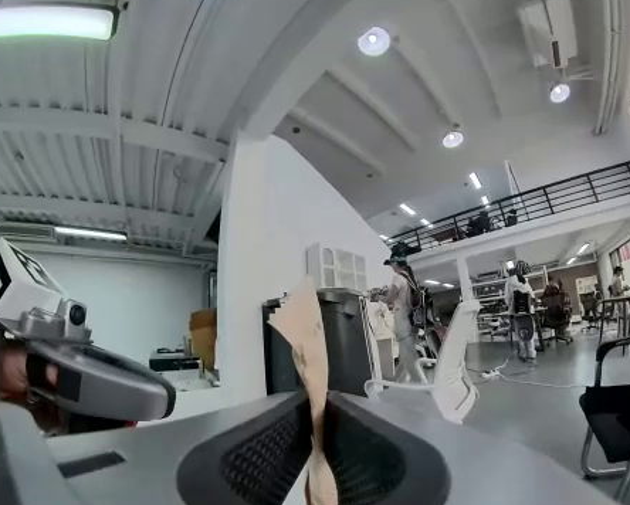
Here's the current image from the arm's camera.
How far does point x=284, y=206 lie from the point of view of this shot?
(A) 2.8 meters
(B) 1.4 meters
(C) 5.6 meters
(A) 2.8 meters
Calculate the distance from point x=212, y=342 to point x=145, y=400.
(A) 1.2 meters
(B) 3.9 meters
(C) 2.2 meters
(C) 2.2 meters
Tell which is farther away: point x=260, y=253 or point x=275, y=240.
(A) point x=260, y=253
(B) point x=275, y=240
(B) point x=275, y=240
